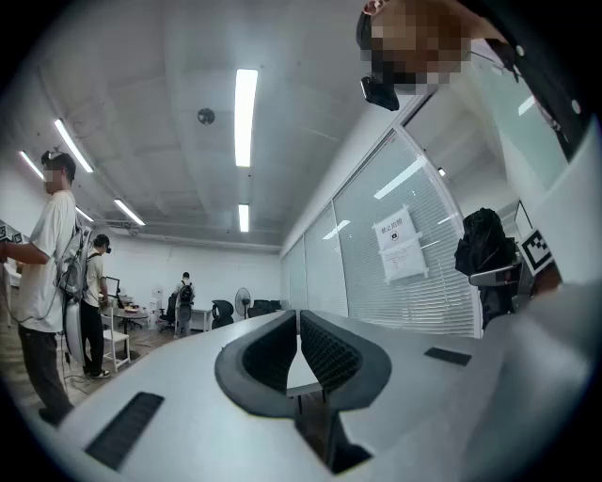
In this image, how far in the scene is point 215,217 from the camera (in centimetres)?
420.4

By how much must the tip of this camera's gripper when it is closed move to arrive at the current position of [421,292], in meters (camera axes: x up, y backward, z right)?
(-0.258, -0.567, 0.722)

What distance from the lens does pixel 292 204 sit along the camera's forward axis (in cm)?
375.7

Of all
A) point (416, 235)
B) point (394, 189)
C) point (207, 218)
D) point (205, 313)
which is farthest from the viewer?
point (207, 218)

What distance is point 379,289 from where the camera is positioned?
1.00m

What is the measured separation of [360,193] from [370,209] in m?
0.23

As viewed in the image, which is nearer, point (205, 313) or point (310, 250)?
point (310, 250)

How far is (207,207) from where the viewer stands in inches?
146.03

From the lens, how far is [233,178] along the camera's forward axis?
2.88 meters

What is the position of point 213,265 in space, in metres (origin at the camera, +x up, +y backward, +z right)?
(-0.783, -3.987, -2.711)

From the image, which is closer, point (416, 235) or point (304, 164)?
point (416, 235)

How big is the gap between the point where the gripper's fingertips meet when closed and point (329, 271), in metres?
1.70

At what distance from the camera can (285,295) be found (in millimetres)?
3749

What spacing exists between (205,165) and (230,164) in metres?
0.58

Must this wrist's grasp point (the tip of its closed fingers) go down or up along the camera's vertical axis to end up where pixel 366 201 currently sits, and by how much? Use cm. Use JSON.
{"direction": "up", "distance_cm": 41.5}

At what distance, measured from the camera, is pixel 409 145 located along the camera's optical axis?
30.74 inches

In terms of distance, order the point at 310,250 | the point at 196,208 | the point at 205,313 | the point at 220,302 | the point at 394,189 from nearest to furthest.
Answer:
the point at 394,189 → the point at 220,302 → the point at 310,250 → the point at 205,313 → the point at 196,208

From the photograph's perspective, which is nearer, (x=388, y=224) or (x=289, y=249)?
(x=388, y=224)

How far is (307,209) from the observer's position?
264.1cm

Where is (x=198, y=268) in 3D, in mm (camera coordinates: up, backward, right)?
(-863, -3779, -3178)

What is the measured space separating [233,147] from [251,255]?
127.53 inches

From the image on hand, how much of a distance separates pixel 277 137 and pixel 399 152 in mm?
2007

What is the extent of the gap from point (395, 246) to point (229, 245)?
13.838 feet

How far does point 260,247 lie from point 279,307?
201.0 centimetres

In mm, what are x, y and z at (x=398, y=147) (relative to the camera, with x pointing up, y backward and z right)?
(745, -876, 774)

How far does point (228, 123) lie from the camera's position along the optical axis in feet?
5.82

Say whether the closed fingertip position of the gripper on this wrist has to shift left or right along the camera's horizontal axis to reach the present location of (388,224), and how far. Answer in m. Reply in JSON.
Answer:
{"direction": "right", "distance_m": 0.657}
